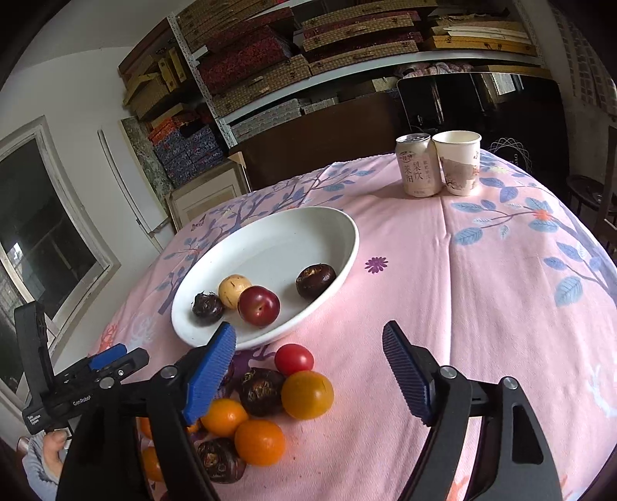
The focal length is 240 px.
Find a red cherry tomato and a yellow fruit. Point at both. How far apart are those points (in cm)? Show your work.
Red cherry tomato: pixel (294, 358), depth ≈ 17.6 cm
Yellow fruit: pixel (231, 287), depth ≈ 25.5 cm
Difference across the image ≈ 8.9 cm
Depth difference = 25.5 − 17.6 = 7.9 cm
Straight-line distance = √(difference across the image² + depth difference²) = √(8.9² + 7.9²) = 11.9 cm
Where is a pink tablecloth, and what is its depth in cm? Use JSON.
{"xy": [481, 308], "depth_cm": 15.7}
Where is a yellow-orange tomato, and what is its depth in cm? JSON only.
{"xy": [307, 394], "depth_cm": 14.0}
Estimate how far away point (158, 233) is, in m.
1.355
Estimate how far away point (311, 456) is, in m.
0.126
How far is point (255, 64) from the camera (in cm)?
81.2
